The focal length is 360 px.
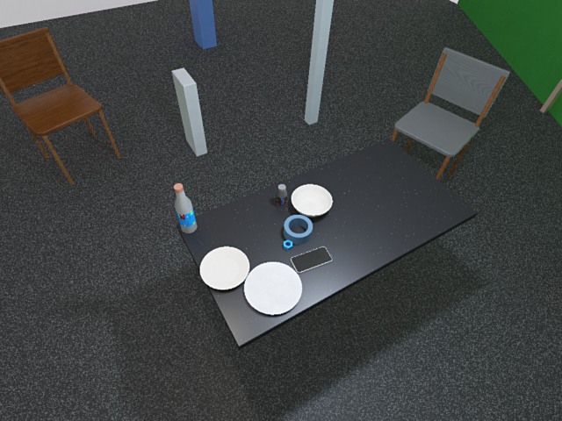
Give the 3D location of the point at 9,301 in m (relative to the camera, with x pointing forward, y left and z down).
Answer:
(2.014, 1.515, 0.507)

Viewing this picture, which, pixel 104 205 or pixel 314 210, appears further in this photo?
pixel 104 205

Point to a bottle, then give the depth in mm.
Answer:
(281,196), 1439 mm

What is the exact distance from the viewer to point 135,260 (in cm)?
220.5

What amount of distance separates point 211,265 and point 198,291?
33.99 inches

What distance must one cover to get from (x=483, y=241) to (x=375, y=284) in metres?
0.840

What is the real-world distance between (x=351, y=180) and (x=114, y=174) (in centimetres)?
187.7

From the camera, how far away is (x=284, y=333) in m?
1.948

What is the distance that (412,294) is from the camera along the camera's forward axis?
2.122 meters

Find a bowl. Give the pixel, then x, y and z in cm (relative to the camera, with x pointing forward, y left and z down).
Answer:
[312,200], at (151.8, -13.1, -4.2)

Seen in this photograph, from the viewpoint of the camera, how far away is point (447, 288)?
215.6 cm

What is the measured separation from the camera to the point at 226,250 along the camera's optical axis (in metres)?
1.329

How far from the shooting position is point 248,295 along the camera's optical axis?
1224mm

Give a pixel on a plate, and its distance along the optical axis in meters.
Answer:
(273, 288), 1.254 meters

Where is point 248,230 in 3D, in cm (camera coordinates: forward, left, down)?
(141.4, 12.9, 7.7)

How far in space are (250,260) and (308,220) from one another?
269mm

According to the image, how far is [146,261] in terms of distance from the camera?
2.203 m

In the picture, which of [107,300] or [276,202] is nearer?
[276,202]

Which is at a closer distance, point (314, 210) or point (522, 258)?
point (314, 210)

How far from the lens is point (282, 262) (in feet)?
4.348
